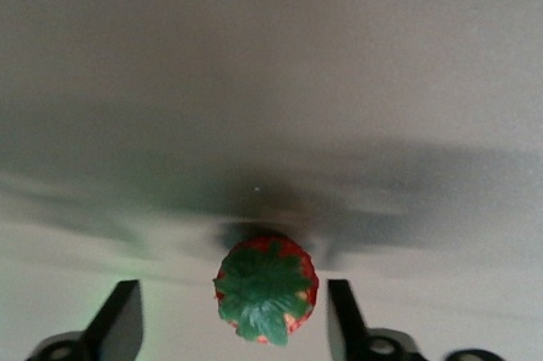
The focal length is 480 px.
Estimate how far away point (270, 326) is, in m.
0.137
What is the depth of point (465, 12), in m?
0.080
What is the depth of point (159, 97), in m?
0.104
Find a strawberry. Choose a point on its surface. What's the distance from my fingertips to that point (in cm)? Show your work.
Where the fingertips would meet: pixel (234, 299), depth ≈ 16.4 cm
Strawberry: pixel (266, 285), depth ≈ 13.5 cm
Forward = object depth - fingertip depth = 13.5 - 16.4 = -2.9 cm
Right of the fingertips ≈ 1.1 cm
Down from the fingertips ≈ -1.4 cm
Straight-line distance = √(forward² + right² + down²) = √((-2.9)² + 1.1² + (-1.4)²) = 3.4 cm
